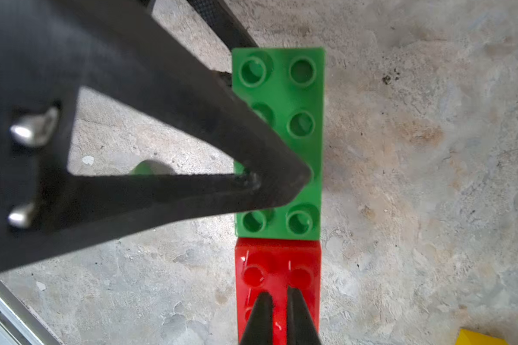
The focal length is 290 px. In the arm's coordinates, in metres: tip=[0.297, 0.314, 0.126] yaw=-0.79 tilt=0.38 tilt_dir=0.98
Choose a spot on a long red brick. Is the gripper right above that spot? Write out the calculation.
Long red brick: pixel (276, 262)
Where the gripper would land: (279, 284)
Error right in the picture ≈ -0.001 m
Error up in the picture ≈ 0.008 m
Picture right, in the arm's axes = (cos(yaw), sin(yaw)) = (cos(-0.79), sin(-0.79)) = (0.704, -0.710)
Picture up, in the arm's axes = (-sin(yaw), cos(yaw)) = (0.710, 0.704)
Move = error right · picture right + error up · picture up = -0.001 · (0.704, -0.710) + 0.008 · (0.710, 0.704) = (0.005, 0.006) m
Goal = tip + move = (0.297, 0.314) + (0.005, 0.006) = (0.302, 0.320) m
Length of the move = √(0.005² + 0.006²) = 0.008 m
Lined up (within 0.02 m)? 0.008 < 0.02, so yes
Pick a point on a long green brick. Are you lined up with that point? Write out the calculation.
Long green brick: pixel (304, 96)
Where the gripper would land: (279, 284)
Error right in the picture ≈ 0.009 m
Error up in the picture ≈ 0.063 m
Picture right, in the arm's axes = (cos(yaw), sin(yaw)) = (cos(-0.79), sin(-0.79)) = (0.704, -0.710)
Picture up, in the arm's axes = (-sin(yaw), cos(yaw)) = (0.710, 0.704)
Move = error right · picture right + error up · picture up = 0.009 · (0.704, -0.710) + 0.063 · (0.710, 0.704) = (0.051, 0.038) m
Goal = tip + move = (0.297, 0.314) + (0.051, 0.038) = (0.348, 0.352) m
Length of the move = √(0.051² + 0.038²) = 0.064 m
Lined up (within 0.02 m)? 0.064 ≥ 0.02, so no
